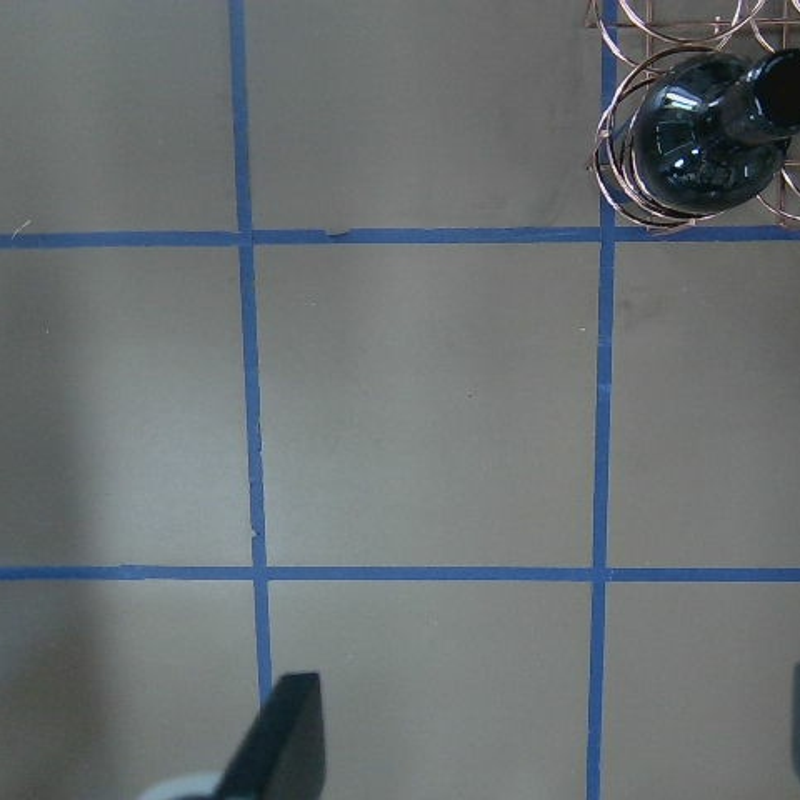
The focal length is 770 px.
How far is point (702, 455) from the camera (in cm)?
53.9
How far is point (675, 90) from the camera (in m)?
0.344
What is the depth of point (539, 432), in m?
0.539
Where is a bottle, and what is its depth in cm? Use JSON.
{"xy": [715, 124], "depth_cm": 32.0}
